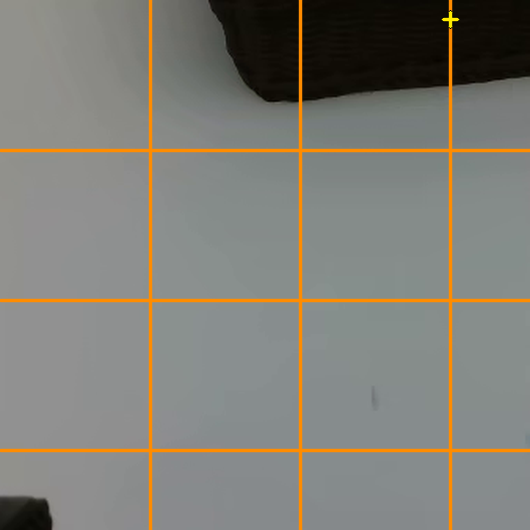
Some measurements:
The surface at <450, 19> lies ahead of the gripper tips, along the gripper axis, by 42 centimetres.
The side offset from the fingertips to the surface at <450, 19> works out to 6 centimetres to the right.
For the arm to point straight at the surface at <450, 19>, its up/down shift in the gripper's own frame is 1 centimetre up.
